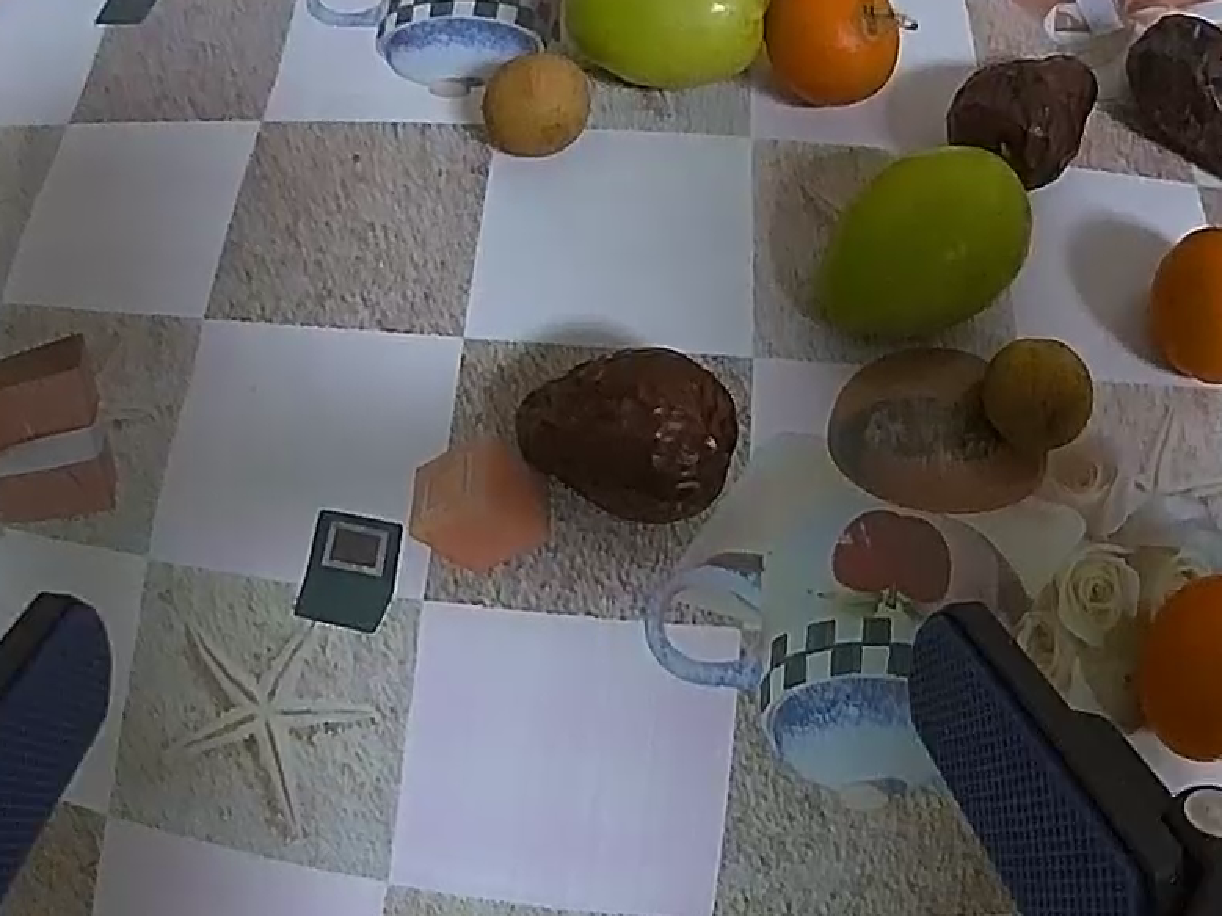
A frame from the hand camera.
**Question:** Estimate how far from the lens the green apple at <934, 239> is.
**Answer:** approximately 18.5 centimeters

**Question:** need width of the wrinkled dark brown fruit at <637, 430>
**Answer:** approximately 4.0 centimeters

